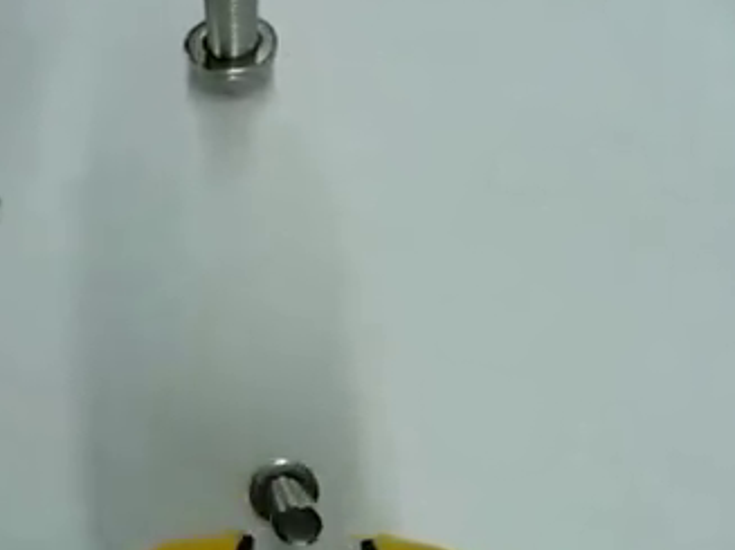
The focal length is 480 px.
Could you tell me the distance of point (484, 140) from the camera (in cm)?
19.4

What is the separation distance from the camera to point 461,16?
22.3 centimetres

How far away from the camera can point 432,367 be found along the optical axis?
0.156 m

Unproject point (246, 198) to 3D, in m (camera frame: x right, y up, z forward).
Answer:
(-0.041, 0.027, 0.161)

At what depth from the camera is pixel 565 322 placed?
0.571 ft

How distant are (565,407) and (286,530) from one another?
12.3 centimetres

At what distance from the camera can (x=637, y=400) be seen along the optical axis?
172 mm

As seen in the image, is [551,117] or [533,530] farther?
[551,117]

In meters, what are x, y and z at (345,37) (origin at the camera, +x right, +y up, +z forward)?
(-0.006, 0.109, 0.199)

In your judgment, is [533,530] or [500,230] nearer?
[533,530]

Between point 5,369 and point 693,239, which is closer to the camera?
point 5,369

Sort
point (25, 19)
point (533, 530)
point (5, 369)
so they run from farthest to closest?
point (25, 19)
point (533, 530)
point (5, 369)

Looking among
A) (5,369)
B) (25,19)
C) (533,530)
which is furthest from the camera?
(25,19)

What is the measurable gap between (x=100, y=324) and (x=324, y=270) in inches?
3.02

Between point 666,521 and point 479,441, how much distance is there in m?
0.108

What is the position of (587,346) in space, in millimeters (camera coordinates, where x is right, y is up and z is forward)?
(88, -25, 173)

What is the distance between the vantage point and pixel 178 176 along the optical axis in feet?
0.521

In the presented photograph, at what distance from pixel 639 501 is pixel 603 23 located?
284 millimetres

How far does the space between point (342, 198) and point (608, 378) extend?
12.4cm

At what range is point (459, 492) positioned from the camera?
0.144 meters

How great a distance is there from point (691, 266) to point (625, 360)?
7.8 cm

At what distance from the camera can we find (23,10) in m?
0.175

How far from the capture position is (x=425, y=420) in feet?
0.490
